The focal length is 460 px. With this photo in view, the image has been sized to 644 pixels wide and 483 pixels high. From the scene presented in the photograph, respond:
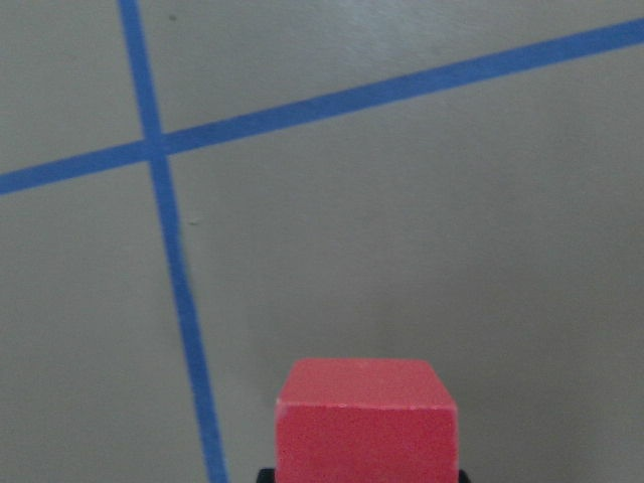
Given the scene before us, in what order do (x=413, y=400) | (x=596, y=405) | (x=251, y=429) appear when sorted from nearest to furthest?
(x=413, y=400) → (x=596, y=405) → (x=251, y=429)

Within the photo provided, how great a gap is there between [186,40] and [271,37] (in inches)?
1.61

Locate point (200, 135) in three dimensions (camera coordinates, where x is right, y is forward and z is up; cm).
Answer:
(-5.6, 21.5, 4.9)

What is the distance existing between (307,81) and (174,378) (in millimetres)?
150

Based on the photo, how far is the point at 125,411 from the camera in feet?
0.720

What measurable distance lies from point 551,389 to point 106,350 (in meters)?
0.200

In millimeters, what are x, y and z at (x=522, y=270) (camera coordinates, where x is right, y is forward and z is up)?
(83, 192, -13)

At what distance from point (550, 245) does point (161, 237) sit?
17.2 centimetres

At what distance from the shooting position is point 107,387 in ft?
0.726

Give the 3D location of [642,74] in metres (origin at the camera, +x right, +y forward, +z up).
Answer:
(0.129, 0.186, 0.067)

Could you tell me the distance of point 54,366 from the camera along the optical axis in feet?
0.741

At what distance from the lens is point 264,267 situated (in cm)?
21.0

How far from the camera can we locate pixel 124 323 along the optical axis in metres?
0.220

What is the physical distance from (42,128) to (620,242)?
0.267 m

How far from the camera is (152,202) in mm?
219

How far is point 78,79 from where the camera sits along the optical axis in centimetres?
22.6

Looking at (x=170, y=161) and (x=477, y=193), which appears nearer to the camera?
(x=477, y=193)

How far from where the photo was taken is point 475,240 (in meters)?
0.195

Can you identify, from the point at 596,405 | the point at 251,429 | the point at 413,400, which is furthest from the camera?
the point at 251,429

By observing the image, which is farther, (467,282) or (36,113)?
(36,113)

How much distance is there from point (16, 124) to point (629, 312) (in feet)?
0.960

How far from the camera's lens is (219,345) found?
212 mm

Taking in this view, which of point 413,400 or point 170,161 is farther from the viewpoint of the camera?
point 170,161
